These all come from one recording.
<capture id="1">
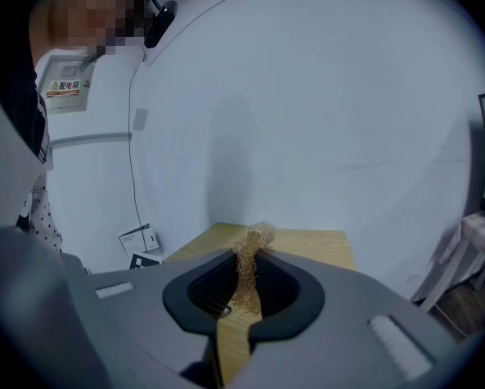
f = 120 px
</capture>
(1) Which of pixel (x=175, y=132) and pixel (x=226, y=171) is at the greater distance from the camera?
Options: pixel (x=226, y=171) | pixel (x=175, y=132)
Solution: pixel (x=175, y=132)
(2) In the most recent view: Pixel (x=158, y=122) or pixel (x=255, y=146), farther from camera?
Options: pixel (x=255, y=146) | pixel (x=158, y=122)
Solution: pixel (x=158, y=122)
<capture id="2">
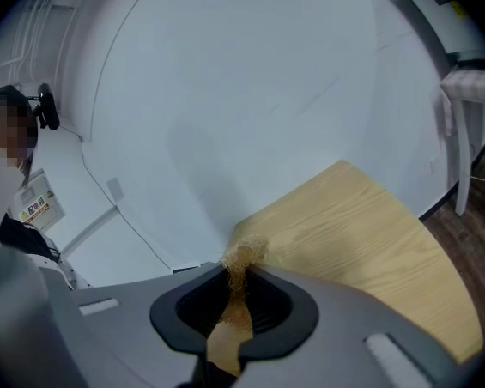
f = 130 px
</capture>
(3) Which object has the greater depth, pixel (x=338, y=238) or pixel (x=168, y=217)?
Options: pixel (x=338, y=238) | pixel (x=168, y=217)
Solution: pixel (x=168, y=217)
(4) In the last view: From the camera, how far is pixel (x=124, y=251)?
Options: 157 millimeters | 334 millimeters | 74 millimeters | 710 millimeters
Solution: 710 millimeters
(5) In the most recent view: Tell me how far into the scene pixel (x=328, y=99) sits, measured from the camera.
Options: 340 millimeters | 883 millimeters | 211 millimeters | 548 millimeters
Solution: 340 millimeters
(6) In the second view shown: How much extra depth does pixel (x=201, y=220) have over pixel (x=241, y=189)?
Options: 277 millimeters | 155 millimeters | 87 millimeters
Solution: 155 millimeters
